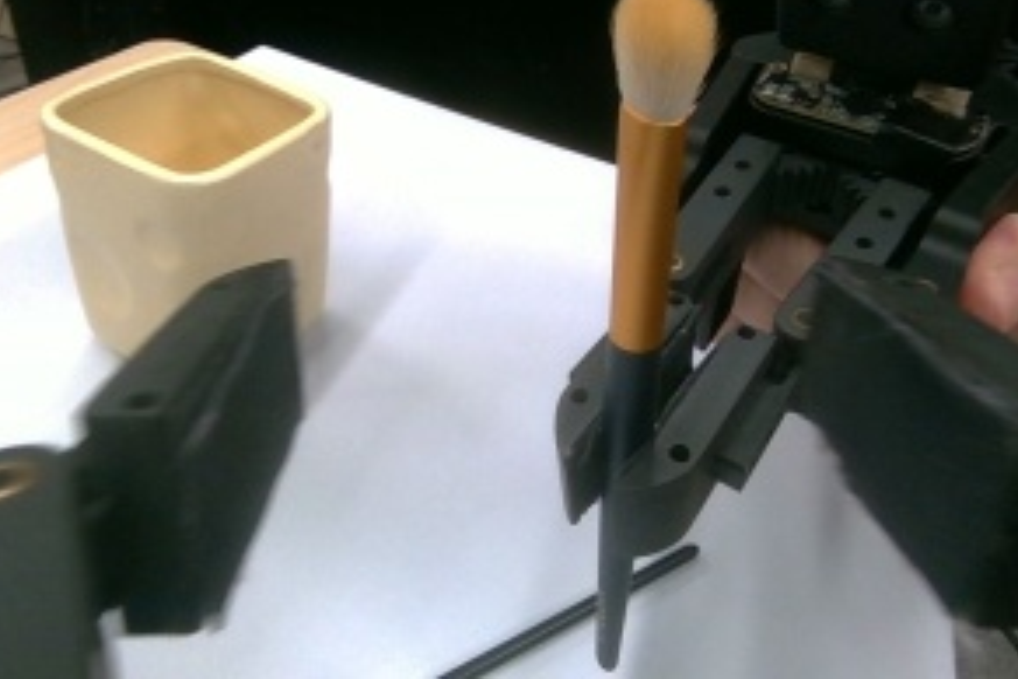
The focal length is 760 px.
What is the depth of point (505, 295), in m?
0.396
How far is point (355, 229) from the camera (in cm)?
42.2
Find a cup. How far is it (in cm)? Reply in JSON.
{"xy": [183, 197], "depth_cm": 24.9}
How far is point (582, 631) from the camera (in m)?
0.260
